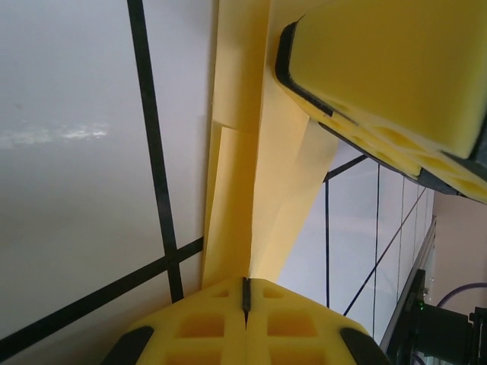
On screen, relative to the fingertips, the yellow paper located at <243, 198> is higher.
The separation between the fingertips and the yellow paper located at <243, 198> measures 3.0cm.
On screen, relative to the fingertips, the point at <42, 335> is lower.
